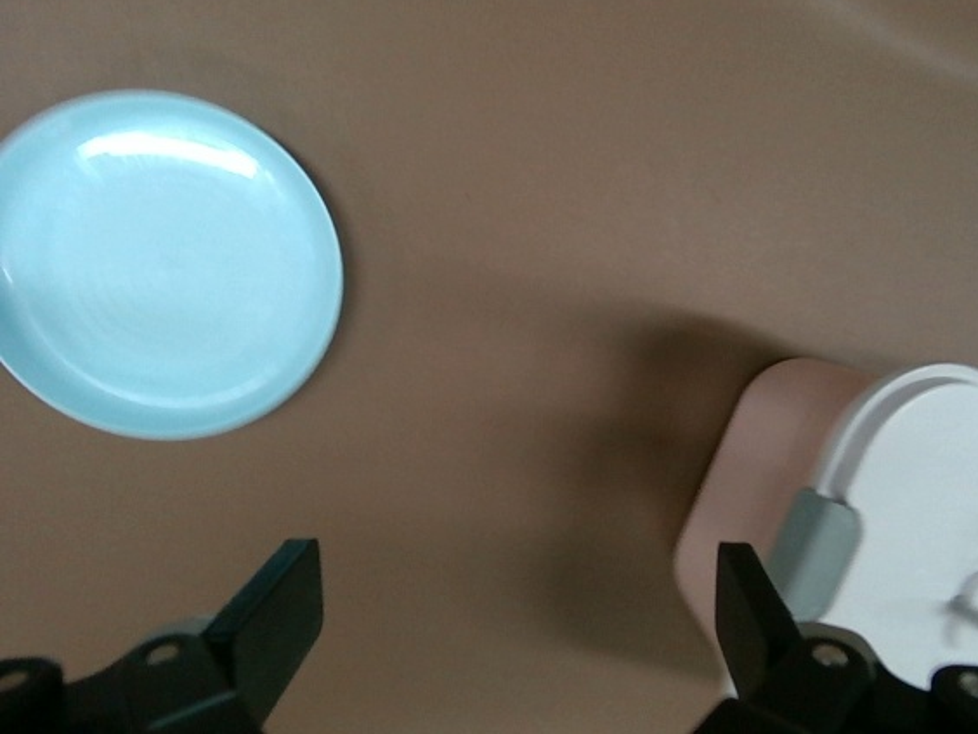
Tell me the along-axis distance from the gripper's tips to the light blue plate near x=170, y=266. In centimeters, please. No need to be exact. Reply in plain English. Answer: 22 centimeters more.
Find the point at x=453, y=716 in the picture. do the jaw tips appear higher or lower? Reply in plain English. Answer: The jaw tips are higher in the picture.
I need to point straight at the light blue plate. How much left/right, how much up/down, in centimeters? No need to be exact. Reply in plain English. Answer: Needs 21 centimeters left and 8 centimeters up to point at the light blue plate.
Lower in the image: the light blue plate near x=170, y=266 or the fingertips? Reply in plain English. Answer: The fingertips are lower in the image.
